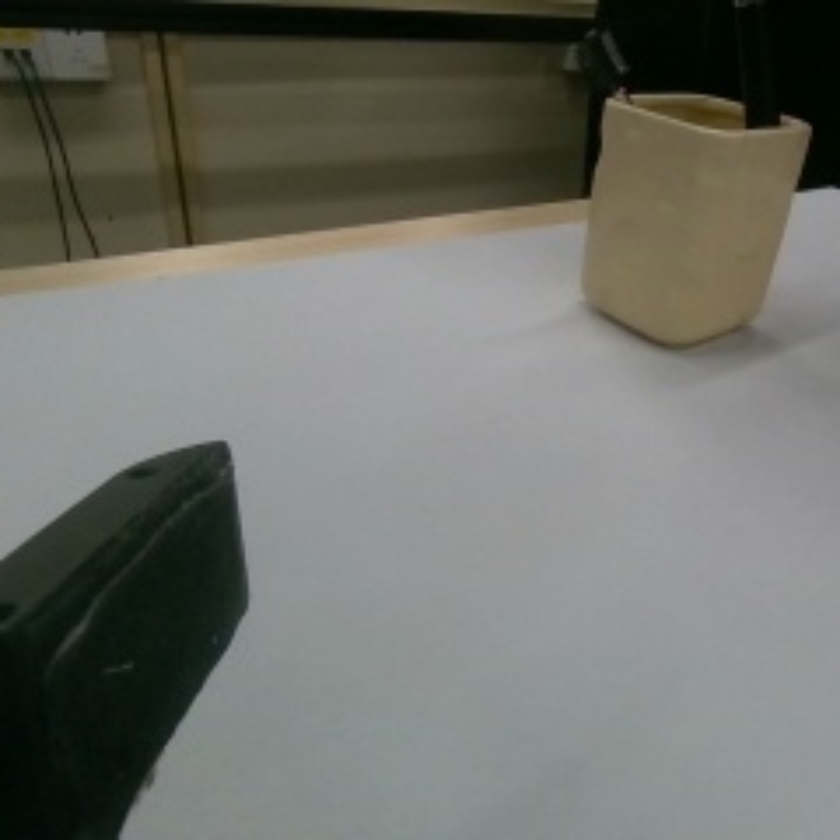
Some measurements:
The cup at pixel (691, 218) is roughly 0.096 m across.
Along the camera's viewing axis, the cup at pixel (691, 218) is 0.348 m out.
